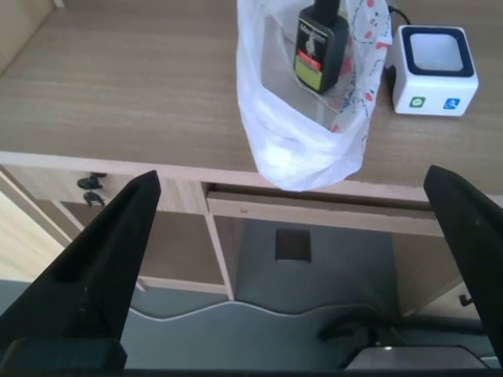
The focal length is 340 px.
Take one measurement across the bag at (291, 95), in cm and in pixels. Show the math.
Real span ≈ 14.2 cm
Opposite edges: (238, 95), (375, 95)
Apparent span = 375 − 238 = 137 px
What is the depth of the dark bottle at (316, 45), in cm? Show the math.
Real span ≈ 6.3 cm
Opposite edges: (297, 43), (344, 48)
Apparent span = √((344 − 297)² + (48 − 43)²) = 47 px
Depth = focal length × real span / apparent span = 340 × 6.3 / 47 = 45.6 cm
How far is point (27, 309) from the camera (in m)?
0.073
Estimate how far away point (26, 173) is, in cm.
49.8
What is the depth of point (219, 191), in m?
0.527
